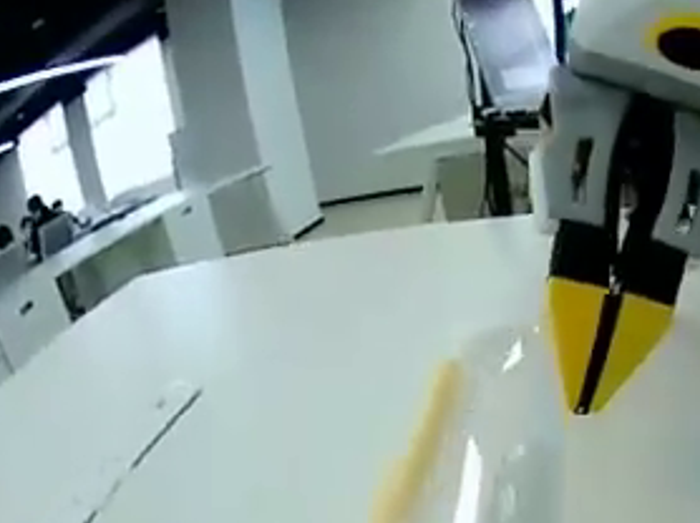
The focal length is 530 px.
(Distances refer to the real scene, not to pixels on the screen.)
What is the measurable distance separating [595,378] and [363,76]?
4997mm

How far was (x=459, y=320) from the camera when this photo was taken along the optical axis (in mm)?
469

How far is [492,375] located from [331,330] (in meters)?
0.207

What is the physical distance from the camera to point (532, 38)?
95.1 centimetres

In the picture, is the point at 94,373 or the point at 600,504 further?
the point at 94,373

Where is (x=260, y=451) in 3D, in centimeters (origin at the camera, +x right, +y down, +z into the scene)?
(-7.0, 13.0, 36.4)

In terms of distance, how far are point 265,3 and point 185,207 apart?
7.571ft

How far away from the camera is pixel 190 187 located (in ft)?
15.641

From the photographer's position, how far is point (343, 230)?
4442 millimetres

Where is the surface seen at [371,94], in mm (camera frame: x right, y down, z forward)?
(111, -1565, 4864)

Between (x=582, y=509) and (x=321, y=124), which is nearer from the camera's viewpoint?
(x=582, y=509)

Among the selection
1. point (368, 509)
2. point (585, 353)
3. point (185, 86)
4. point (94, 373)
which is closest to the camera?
point (585, 353)

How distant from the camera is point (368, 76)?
15.829ft

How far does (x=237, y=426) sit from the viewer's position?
0.408 metres

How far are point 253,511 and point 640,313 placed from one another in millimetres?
256

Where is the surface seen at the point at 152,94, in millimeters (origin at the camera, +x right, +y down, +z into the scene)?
(-2291, -1866, 5404)

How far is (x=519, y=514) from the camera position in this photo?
23.2cm

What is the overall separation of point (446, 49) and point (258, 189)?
1.995 meters

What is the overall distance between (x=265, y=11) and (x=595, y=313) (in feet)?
15.887

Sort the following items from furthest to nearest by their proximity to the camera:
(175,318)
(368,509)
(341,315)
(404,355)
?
(175,318) → (341,315) → (404,355) → (368,509)

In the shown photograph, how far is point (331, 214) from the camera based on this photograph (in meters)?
5.255

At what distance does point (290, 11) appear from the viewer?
4936 millimetres

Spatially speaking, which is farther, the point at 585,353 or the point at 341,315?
the point at 341,315
